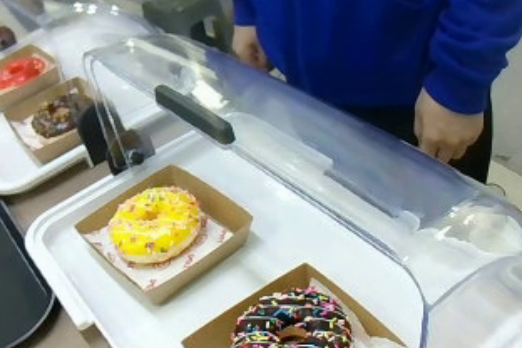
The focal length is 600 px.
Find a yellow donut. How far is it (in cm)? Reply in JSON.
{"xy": [154, 226], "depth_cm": 58.1}
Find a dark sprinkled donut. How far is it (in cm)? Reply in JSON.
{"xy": [291, 343], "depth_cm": 44.3}
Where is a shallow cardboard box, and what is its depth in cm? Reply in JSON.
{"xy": [218, 206], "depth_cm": 59.8}
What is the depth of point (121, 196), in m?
0.649
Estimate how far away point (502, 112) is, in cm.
195.8
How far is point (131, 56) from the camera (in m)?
0.578
